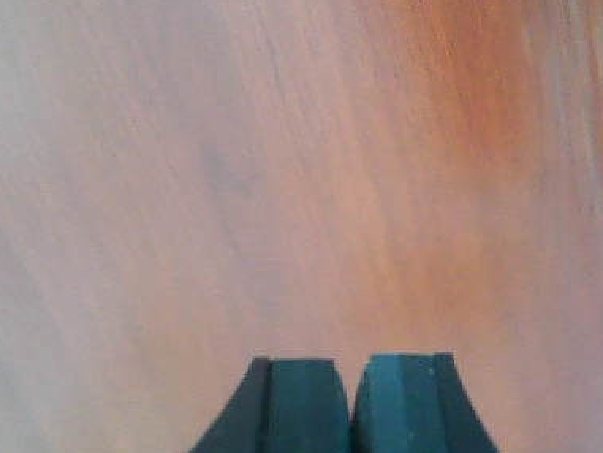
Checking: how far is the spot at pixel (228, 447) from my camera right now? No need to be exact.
0.08 m

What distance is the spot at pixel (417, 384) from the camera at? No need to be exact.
0.09 m

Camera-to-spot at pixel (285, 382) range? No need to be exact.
0.10 m

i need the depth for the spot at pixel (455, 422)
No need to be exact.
0.09 m

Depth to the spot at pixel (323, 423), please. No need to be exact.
0.09 m

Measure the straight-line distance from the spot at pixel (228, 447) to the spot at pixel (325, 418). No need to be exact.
0.01 m

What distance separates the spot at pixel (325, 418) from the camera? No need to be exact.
0.09 m

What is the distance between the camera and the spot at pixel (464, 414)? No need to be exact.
0.09 m

